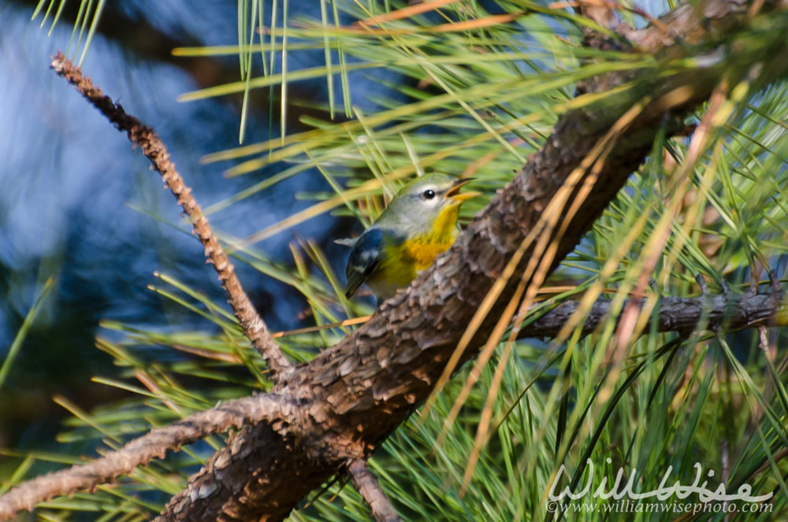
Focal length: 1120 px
How far off is the small bird from whoever took this picture? -> 44 cm
